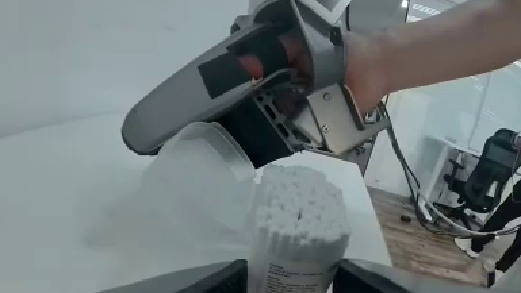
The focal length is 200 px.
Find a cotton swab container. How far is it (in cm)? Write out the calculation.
Pixel: (292, 276)
Edge pixels: (250, 245), (346, 248)
Apparent size = sqrt((346 - 250)^2 + (248 - 245)^2) = 96 px
Physical size ≈ 4.8 cm
Depth = focal length * physical size / apparent size = 200 * 4.8 / 96 = 10.0 cm
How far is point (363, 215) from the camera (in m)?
0.25
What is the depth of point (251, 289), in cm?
10.2
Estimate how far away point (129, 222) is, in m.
0.14
